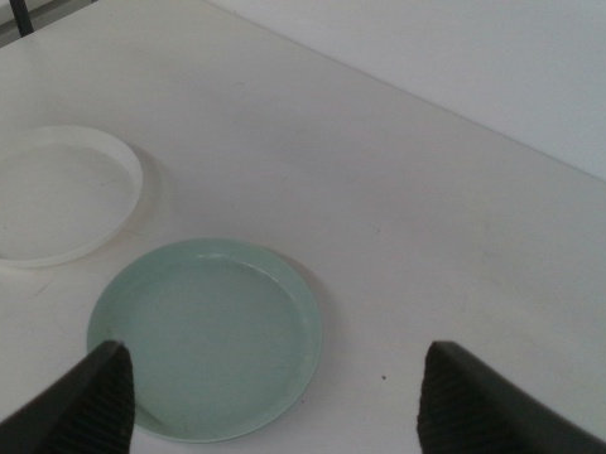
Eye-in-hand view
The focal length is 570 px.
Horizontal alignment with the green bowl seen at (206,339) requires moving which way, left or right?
left
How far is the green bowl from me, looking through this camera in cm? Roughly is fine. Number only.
46
